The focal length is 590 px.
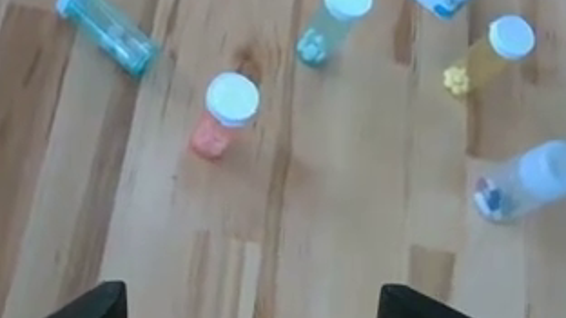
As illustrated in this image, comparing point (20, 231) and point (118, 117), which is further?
point (118, 117)

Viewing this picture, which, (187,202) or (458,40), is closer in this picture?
(187,202)

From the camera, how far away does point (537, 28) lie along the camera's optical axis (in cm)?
48.1

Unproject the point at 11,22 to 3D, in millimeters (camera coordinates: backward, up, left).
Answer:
(-344, 82, 163)

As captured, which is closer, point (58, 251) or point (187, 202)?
point (58, 251)

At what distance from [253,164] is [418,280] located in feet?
0.411

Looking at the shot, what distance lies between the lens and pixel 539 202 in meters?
0.361

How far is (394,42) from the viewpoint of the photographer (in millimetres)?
431

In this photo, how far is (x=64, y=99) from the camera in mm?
337

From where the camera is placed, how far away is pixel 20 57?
337 millimetres

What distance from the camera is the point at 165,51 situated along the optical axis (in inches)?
14.58

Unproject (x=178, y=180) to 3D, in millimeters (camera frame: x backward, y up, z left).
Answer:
(-343, -13, 62)

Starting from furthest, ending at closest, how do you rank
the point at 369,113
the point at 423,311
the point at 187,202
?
the point at 369,113 → the point at 187,202 → the point at 423,311

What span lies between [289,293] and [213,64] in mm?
151

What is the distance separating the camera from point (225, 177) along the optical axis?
35.4 centimetres

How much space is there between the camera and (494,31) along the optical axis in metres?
0.381

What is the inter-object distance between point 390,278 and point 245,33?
0.182m

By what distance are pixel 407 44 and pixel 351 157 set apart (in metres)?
0.101

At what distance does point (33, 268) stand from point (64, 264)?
0.016 metres

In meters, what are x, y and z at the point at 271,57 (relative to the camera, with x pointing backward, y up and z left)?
(-0.394, 0.066, 0.009)

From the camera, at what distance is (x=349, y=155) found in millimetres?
387

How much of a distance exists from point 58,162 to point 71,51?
0.236ft

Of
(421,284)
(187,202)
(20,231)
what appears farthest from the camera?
(421,284)
